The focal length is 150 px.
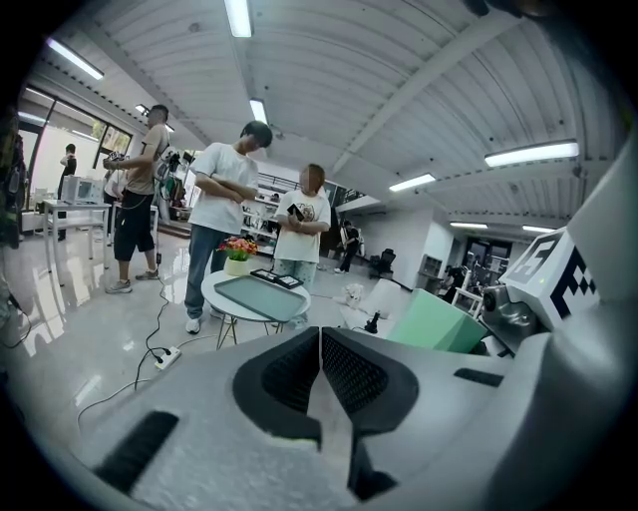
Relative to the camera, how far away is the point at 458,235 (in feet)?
14.104

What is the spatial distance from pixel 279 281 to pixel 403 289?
4.556 m

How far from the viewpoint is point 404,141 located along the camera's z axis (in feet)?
6.296

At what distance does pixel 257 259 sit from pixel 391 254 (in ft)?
13.313

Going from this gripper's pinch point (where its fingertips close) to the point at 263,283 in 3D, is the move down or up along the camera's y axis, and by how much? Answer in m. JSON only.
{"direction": "down", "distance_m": 0.090}

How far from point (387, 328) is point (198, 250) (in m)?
1.456

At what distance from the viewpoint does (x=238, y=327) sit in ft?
3.719

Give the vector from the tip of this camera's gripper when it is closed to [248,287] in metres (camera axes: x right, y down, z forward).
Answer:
(-0.310, 0.091, 0.494)

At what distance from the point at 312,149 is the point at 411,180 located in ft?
7.240

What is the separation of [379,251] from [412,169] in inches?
131.05

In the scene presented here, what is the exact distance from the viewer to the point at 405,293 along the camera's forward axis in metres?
3.878

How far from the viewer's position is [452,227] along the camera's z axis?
416.3 centimetres

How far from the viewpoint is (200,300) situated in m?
0.980

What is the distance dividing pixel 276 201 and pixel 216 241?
300.5cm

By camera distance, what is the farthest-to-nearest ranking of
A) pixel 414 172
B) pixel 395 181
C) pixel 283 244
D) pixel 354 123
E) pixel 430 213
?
pixel 430 213
pixel 395 181
pixel 414 172
pixel 354 123
pixel 283 244

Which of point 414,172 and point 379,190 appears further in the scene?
point 379,190

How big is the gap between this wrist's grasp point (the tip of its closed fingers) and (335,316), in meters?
1.961

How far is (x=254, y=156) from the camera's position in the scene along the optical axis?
358.7 centimetres

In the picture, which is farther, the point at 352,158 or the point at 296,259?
the point at 352,158

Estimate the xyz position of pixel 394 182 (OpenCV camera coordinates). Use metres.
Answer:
(1.905, -1.835, 3.388)

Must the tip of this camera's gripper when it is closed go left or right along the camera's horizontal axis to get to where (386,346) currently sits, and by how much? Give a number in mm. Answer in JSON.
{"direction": "right", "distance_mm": 28}

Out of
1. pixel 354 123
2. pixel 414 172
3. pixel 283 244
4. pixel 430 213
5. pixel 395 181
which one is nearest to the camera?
pixel 283 244

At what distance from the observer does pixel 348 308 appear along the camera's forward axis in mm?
1204

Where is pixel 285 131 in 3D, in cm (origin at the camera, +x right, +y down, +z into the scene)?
(-65.4, -239.7, 241.9)

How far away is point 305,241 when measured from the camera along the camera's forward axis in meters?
1.236

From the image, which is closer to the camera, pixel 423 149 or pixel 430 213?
pixel 423 149

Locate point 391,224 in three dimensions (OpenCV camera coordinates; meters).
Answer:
(2.621, -1.101, 5.126)
